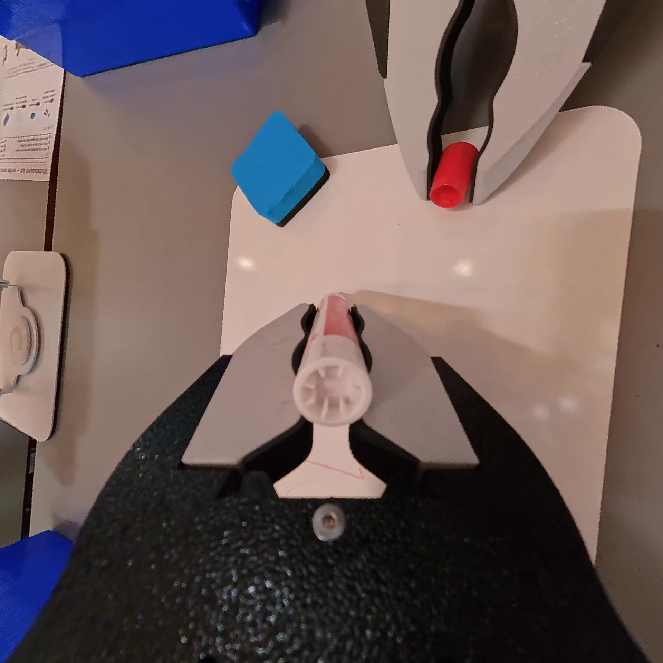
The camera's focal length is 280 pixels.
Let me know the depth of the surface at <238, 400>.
Its depth is about 7.7 centimeters.
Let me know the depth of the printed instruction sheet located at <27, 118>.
Its depth is about 37.3 centimeters.
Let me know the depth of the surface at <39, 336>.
Its depth is about 33.9 centimeters.
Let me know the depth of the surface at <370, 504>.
Its depth is about 5.1 centimeters.
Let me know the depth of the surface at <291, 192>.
Its depth is about 17.2 centimeters.
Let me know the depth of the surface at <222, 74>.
Its depth is about 22.5 centimeters.
